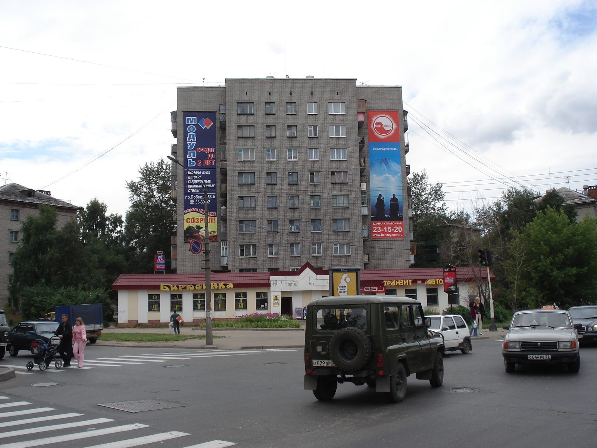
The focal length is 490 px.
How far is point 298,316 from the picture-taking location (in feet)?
146

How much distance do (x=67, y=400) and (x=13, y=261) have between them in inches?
2046

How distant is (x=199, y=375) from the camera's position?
14227 millimetres

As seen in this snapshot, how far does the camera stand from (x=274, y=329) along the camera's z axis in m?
34.9

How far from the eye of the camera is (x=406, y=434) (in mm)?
6996

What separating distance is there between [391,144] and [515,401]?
5099 cm

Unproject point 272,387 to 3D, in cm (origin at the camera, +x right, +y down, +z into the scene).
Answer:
(-61, 392, 1179)

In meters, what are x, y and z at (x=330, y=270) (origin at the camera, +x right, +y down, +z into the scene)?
(1.79, 2.60, 27.50)

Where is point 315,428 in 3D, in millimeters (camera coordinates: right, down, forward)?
(254, 3128, 7508)

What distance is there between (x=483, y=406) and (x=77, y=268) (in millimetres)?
54313

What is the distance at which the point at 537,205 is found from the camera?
205 feet

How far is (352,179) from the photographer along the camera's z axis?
56469 millimetres

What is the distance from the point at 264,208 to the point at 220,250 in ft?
22.6

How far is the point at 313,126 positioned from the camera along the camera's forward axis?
5738cm

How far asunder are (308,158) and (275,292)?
17363 millimetres

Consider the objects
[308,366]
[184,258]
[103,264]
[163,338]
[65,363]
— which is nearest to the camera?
[308,366]

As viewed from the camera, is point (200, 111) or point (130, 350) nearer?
point (130, 350)

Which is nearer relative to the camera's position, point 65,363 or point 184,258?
point 65,363

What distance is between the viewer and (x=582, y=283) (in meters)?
39.7

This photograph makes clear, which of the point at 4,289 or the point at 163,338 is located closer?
the point at 163,338

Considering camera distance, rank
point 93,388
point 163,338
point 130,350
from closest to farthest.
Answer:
point 93,388
point 130,350
point 163,338

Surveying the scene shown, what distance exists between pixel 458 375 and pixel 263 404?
591 centimetres

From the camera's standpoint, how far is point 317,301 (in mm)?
9859
